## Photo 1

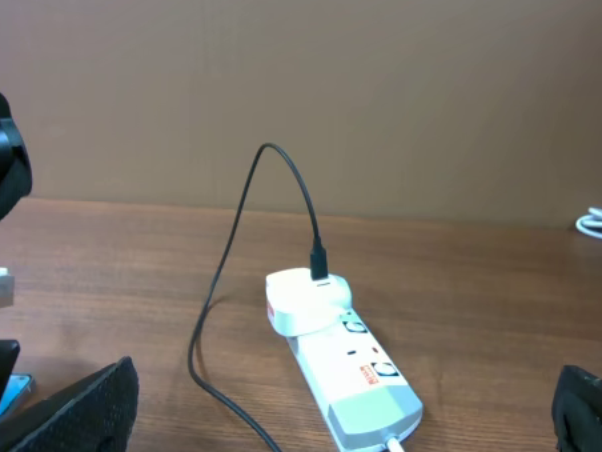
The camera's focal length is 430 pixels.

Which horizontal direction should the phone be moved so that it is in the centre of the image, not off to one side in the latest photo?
right
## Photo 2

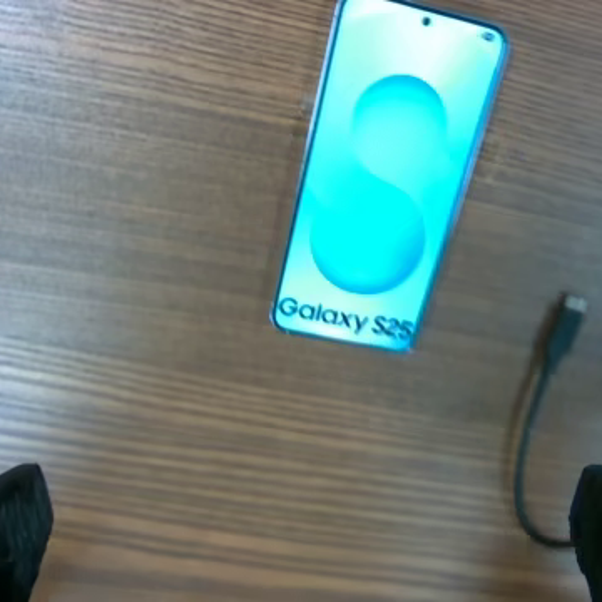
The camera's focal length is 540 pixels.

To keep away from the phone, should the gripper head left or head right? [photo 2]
left
